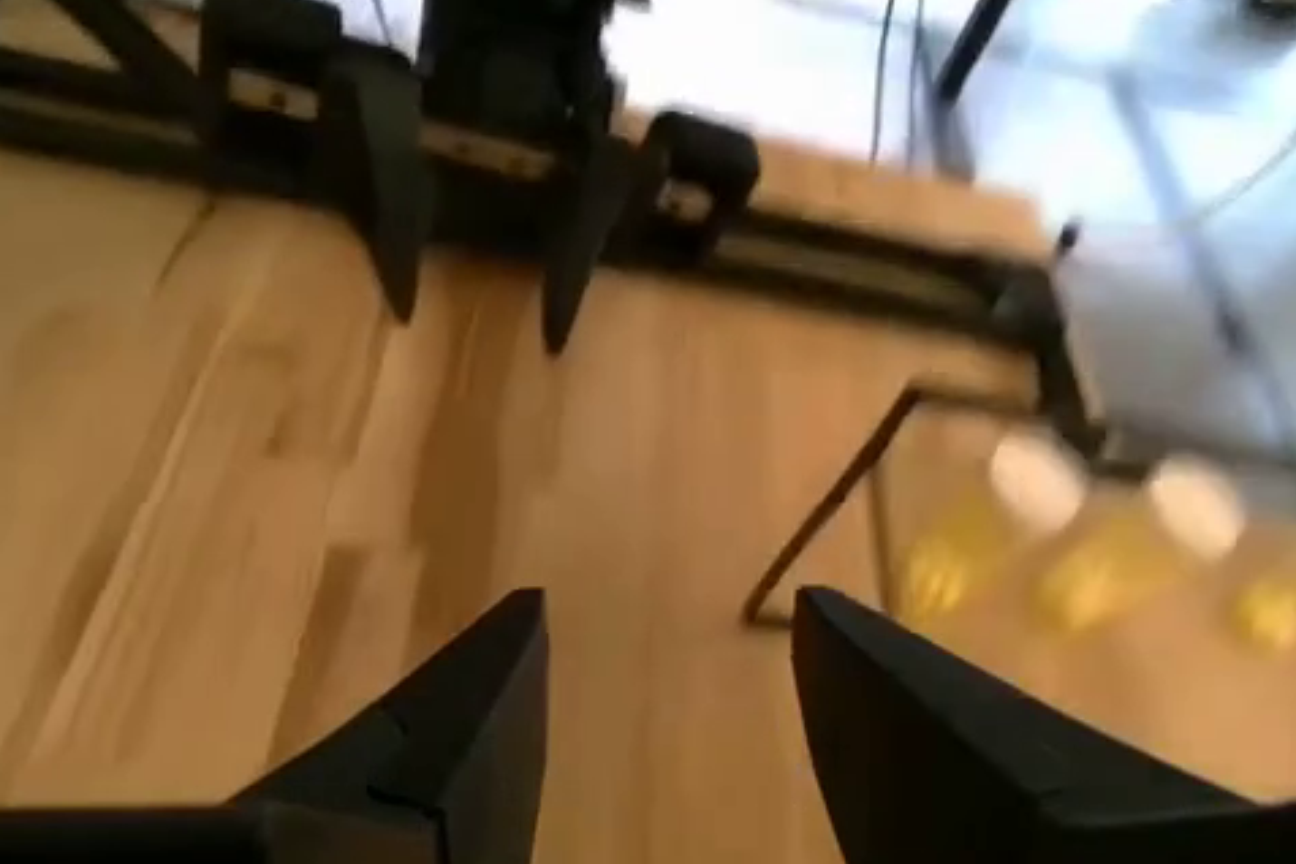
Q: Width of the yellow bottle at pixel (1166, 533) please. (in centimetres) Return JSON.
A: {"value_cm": 2.8}
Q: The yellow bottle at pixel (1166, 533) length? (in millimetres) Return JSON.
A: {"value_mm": 68}
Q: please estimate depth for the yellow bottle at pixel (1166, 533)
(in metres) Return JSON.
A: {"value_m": 0.244}
